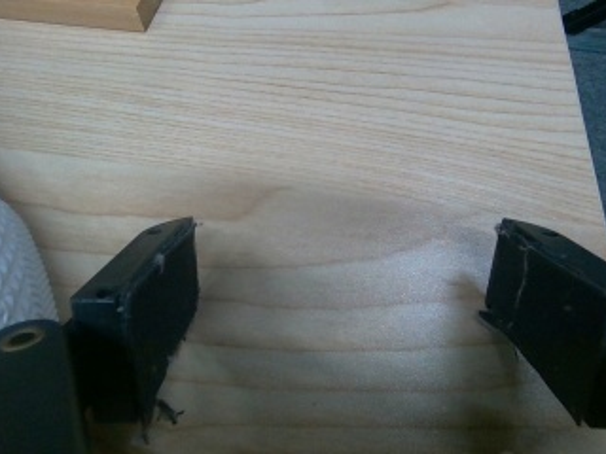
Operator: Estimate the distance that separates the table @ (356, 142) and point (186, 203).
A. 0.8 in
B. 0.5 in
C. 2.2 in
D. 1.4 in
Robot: C
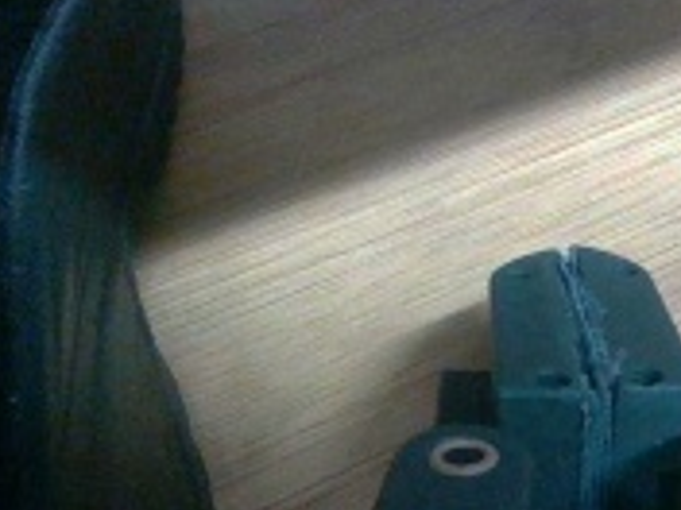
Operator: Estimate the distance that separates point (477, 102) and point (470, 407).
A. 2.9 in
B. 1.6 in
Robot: A
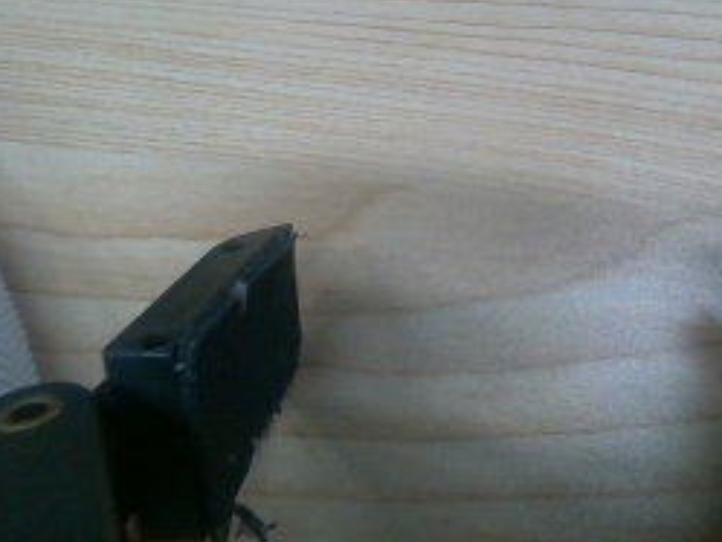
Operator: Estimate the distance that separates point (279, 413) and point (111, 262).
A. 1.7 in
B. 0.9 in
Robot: A
